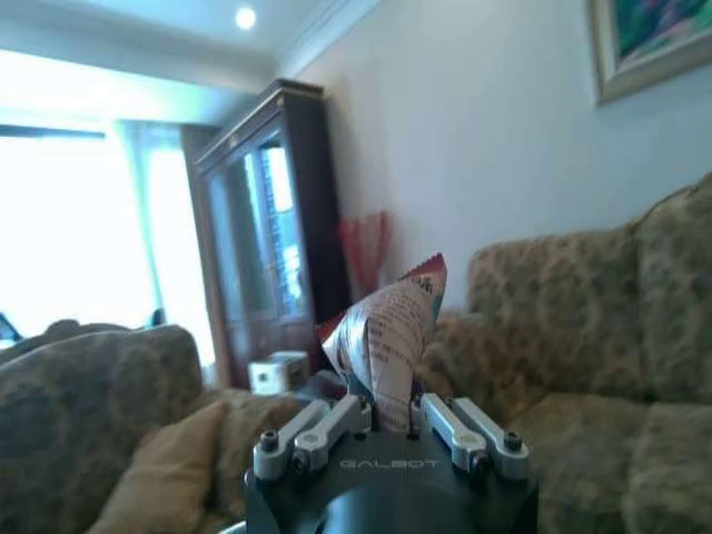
Seen from the camera, the spot at pixel [184, 122] lies at a depth of 3.66 metres.
Seen from the camera, the spot at pixel [224, 21] lies at a depth of 2.80 metres.
Seen from the camera, of the spot at pixel [594, 313] and the spot at pixel [399, 227] the further one is the spot at pixel [399, 227].
The estimated depth of the spot at pixel [58, 508] from the camera is 1.33 metres.
The spot at pixel [289, 227] appears at a camera distance of 2.80 metres.
The spot at pixel [552, 115] lies at roughly 1.83 metres from the camera.
The spot at pixel [289, 227] and the spot at pixel [552, 115] sit about 1.83 metres from each other.
